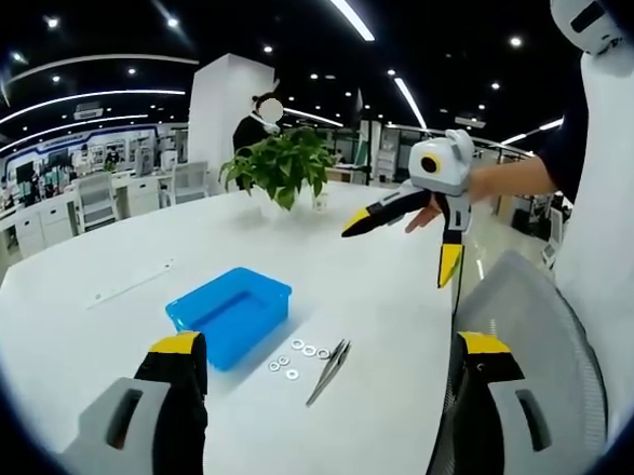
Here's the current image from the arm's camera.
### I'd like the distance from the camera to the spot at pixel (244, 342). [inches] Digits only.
10.4

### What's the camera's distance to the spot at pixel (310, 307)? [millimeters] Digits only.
381

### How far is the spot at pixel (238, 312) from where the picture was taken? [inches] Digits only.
13.7

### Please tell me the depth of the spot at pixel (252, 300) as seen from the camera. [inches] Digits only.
15.0

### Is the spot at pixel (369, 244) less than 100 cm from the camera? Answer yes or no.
yes

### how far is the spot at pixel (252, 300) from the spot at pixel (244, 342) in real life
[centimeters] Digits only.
12.2

